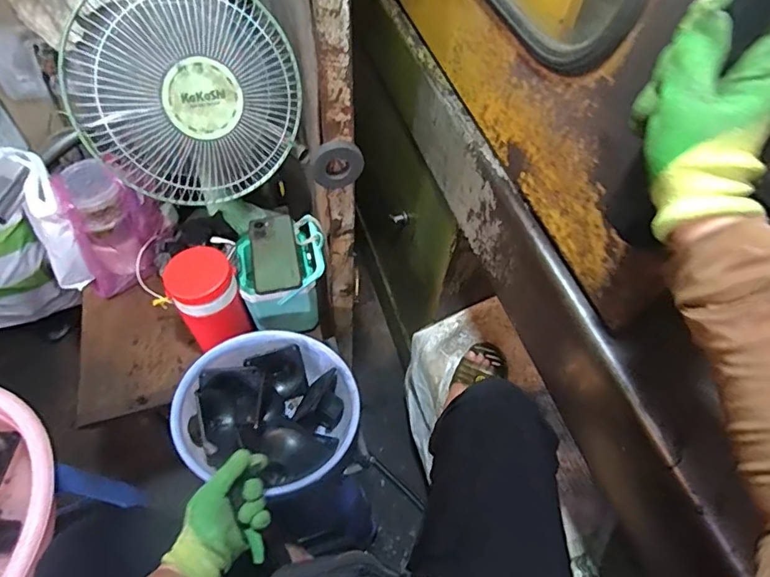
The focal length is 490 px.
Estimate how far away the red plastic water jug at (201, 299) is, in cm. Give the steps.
Edges: (185, 249), (226, 339)
Actual size ≈ 17.3 cm
Apparent size = √((226 − 185)² + (339 − 249)²) = 99 px
Depth = focal length × actual size ÷ apparent size = 490 × 17.3 ÷ 99 = 85.6 cm
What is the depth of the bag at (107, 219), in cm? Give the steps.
Edges: (80, 160), (135, 283)
Actual size ≈ 26.0 cm
Apparent size = √((135 − 80)² + (283 − 160)²) = 135 px
Depth = focal length × actual size ÷ apparent size = 490 × 26.0 ÷ 135 = 94.4 cm
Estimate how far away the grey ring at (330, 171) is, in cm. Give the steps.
Edges: (310, 163), (364, 163)
Actual size ≈ 7.0 cm
Apparent size = 364 − 310 = 54 px
Depth = focal length × actual size ÷ apparent size = 490 × 7.0 ÷ 54 = 63.5 cm
